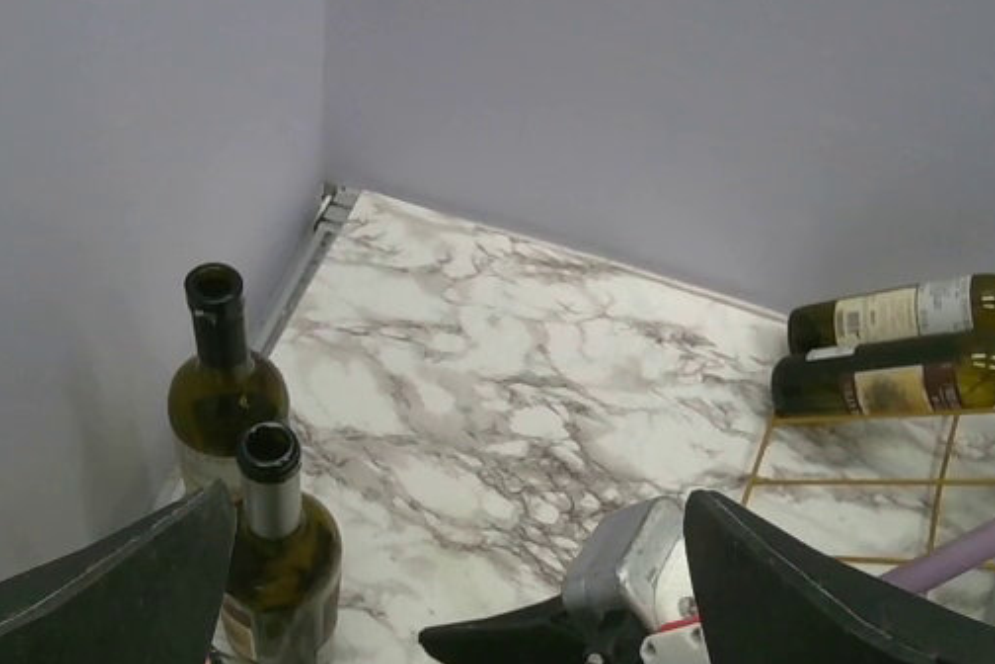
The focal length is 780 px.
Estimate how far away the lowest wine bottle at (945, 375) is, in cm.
72.7
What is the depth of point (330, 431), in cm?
70.4
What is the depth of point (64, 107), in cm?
40.3
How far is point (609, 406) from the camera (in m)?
0.784
